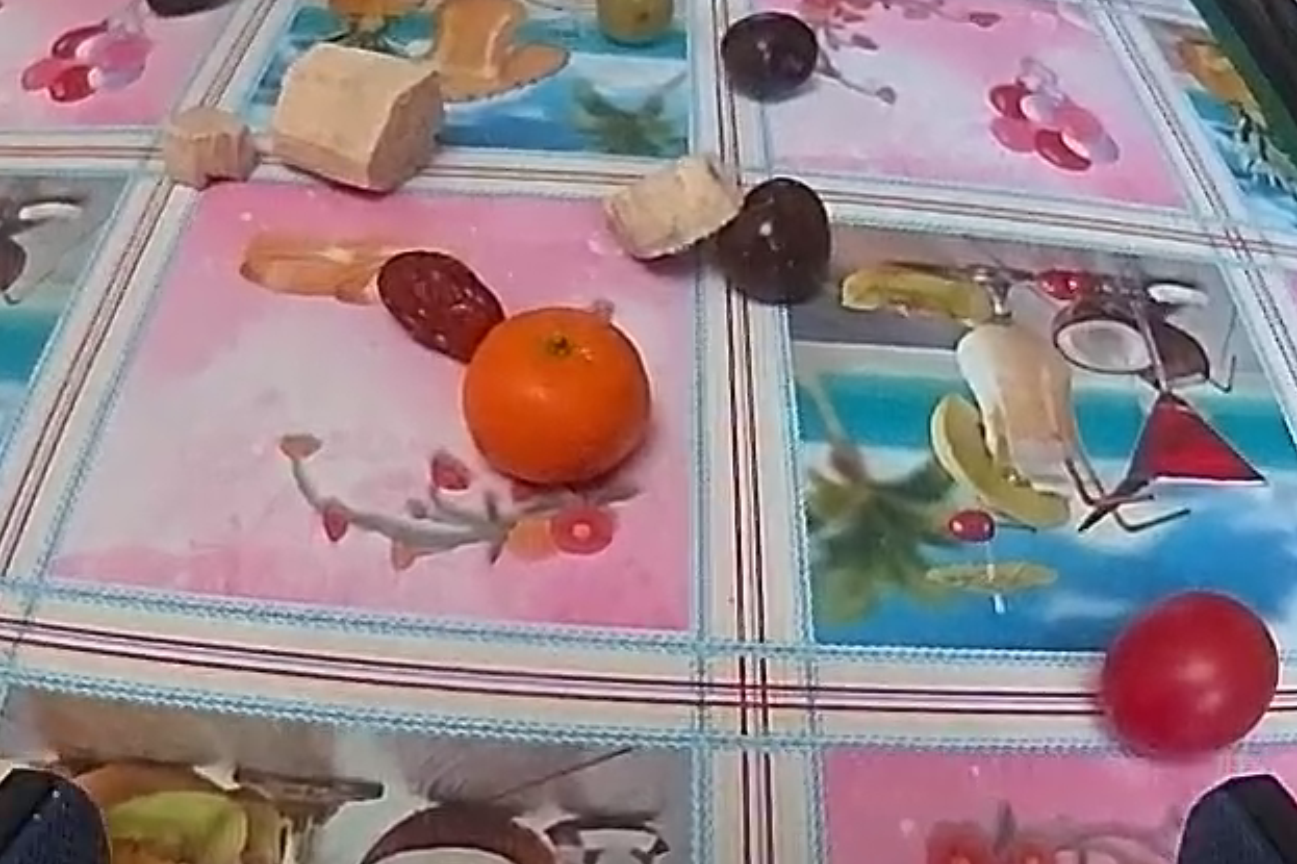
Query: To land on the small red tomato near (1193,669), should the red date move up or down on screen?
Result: down
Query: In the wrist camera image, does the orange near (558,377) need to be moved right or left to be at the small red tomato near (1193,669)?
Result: right
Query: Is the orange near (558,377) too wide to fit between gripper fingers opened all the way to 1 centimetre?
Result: yes
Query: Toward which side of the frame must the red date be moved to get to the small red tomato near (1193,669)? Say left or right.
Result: right
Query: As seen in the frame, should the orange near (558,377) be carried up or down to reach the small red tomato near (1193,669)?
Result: down
